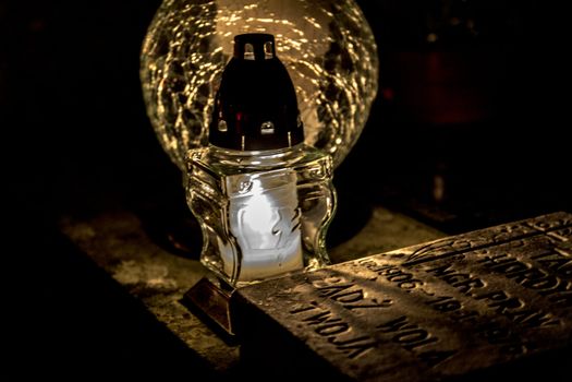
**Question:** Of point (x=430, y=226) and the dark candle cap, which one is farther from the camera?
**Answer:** Point (x=430, y=226).

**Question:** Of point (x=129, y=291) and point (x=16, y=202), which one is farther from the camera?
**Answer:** Point (x=16, y=202).

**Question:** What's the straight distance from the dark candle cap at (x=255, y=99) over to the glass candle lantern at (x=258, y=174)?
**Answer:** Roughly 0.07 m.

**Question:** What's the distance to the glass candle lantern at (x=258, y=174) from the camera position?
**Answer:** Roughly 1.32 m.

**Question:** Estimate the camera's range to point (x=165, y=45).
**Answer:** Roughly 1.48 m.

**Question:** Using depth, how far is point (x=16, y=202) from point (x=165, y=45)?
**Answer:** Roughly 0.43 m.

